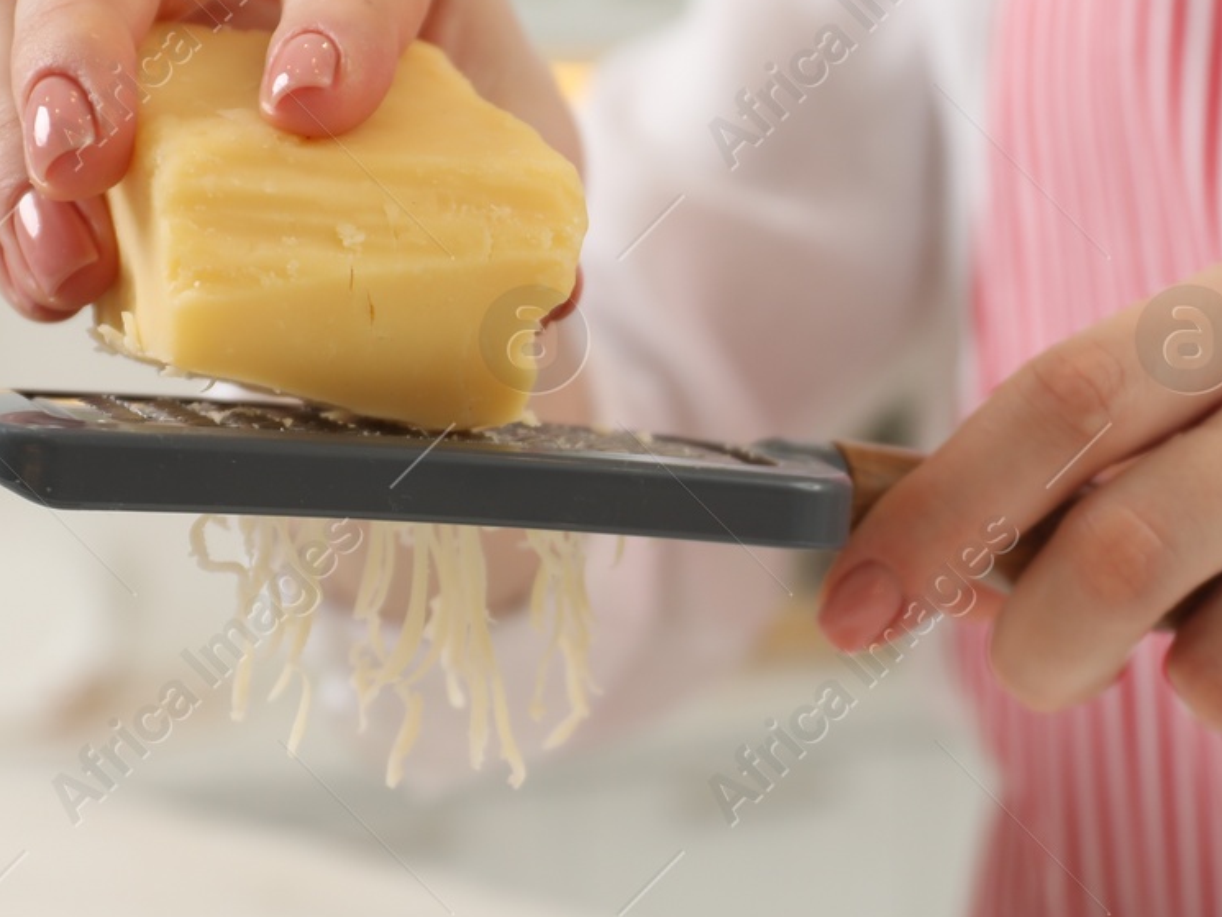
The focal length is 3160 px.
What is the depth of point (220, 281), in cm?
49.7
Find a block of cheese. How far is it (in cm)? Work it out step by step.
Pixel: (338, 240)
Opposite edges: (109, 192), (569, 292)
Span in pixels = sqrt((569 - 109)^2 + (292 - 192)^2) = 471 px
Real span: about 7.6 cm
Distance from the camera = focal length * real span / span in pixels = 3160 * 7.6 / 471 = 51.0 cm
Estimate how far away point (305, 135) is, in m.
0.509
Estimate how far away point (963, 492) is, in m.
0.550
